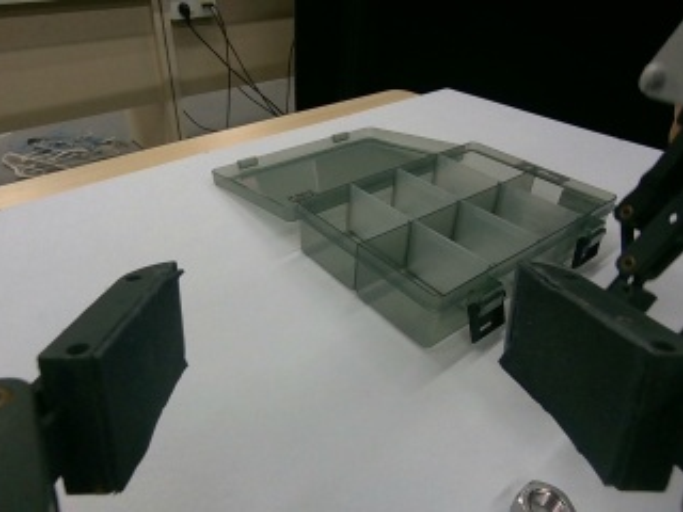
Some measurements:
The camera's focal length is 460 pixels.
how far between the spot at column 186, row 69 and the spot at column 334, row 487
(in m) Roughly is fine.
Approx. 1.8 m
Roughly how far is the spot at column 176, row 103 from the spot at column 528, row 293 in the actual scene? (in m) Roughly is fine.
Approx. 1.9 m
Where along the depth axis is the spot at column 334, row 487, counting from the camera? (in m) Roughly is fine.
Approx. 0.2 m
Distance between the spot at column 3, row 178 and the spot at column 566, row 212 please
(in m) Roughly is fine.
Approx. 2.2 m
From the camera's point of view, which is nearer: the spot at column 13, row 84 or the spot at column 176, row 103?
The spot at column 13, row 84
I'm trying to figure out if the spot at column 566, row 212 or the spot at column 528, row 293 is closer to the camera. Which?
The spot at column 528, row 293
